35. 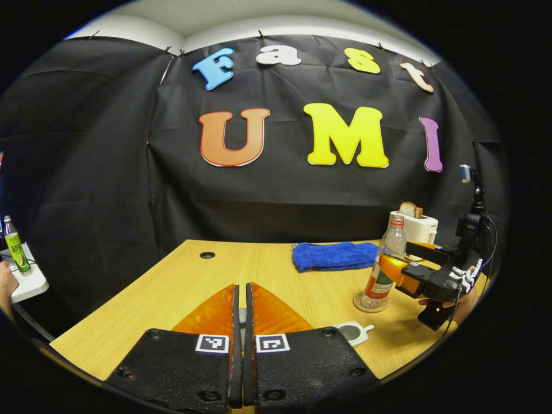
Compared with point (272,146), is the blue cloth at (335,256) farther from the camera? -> No
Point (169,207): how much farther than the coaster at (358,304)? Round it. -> 0.40 metres
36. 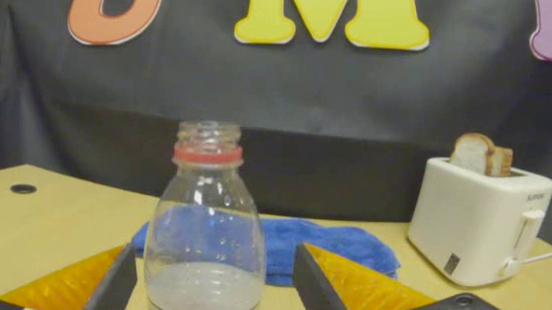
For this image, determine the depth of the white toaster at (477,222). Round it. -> 0.34 metres
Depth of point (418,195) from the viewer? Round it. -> 0.56 metres
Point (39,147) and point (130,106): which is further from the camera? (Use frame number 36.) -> Point (39,147)
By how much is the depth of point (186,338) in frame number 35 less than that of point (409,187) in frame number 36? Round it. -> 0.50 metres
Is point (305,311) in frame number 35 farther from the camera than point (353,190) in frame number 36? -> No
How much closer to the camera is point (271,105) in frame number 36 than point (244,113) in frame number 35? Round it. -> 0.11 metres
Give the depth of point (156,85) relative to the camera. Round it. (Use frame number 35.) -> 0.60 metres
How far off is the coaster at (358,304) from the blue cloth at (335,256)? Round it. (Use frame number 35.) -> 0.22 metres
